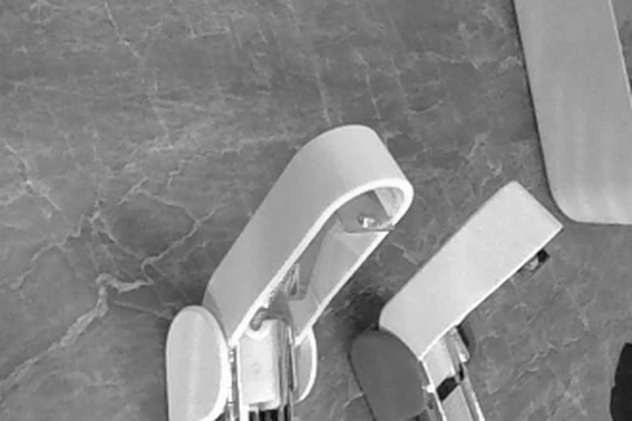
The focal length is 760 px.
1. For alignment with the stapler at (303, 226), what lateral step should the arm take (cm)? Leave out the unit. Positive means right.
0.2
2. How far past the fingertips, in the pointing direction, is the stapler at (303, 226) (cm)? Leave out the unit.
5.2
